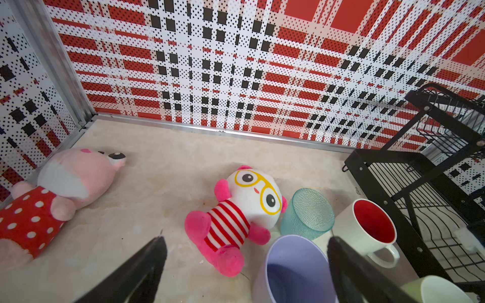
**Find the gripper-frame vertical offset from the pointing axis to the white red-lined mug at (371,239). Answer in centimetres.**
down 17.5

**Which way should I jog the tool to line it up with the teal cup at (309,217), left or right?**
right

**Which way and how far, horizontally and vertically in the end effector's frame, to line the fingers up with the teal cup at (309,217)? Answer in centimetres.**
right 10.7 and down 13.4

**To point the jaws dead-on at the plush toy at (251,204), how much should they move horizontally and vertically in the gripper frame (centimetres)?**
right 1.2 and down 13.1

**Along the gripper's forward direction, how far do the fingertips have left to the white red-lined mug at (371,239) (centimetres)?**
13.5

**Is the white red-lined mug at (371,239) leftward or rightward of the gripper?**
right

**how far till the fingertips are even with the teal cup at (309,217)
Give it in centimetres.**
14.3

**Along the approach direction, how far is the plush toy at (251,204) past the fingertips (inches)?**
6.6

